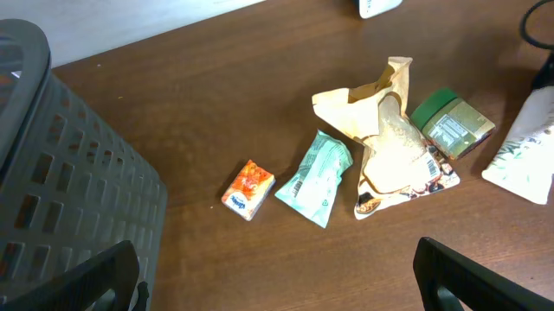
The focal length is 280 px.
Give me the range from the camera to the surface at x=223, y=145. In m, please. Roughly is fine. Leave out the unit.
0.48
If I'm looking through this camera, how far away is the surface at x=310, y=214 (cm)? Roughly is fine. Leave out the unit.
39
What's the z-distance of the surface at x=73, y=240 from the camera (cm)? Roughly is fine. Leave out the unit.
25
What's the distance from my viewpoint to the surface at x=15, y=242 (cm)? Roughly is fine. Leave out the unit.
20
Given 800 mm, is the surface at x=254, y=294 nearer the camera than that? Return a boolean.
true
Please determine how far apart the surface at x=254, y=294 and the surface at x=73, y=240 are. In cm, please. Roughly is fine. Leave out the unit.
23
